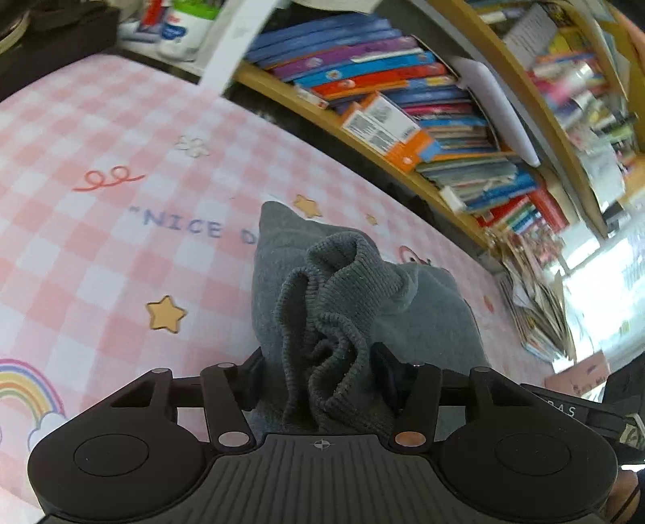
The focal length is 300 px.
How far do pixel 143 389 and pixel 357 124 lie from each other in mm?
454

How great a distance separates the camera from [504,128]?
1.328 feet

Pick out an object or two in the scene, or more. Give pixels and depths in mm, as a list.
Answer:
- grey knitted garment [347,306]: 123 mm
- pink checked mat [101,242]: 160 mm

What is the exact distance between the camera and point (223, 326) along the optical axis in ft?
0.617

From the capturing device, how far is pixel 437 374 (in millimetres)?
90

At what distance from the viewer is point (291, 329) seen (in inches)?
4.64

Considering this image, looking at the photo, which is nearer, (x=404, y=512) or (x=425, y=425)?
(x=404, y=512)

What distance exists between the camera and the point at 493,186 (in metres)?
0.561

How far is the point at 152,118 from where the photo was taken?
25.1cm

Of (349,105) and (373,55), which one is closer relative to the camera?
(373,55)

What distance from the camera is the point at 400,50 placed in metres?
0.370

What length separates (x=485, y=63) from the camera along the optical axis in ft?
1.271

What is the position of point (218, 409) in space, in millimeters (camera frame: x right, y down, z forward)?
(-27, 34, 70)

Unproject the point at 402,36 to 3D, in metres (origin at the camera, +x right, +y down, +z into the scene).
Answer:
(0.129, -0.393, 0.359)

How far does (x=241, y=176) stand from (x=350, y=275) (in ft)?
0.699

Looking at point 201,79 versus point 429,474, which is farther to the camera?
point 201,79

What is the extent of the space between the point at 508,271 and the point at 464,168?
0.244m

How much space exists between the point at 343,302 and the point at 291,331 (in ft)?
0.079
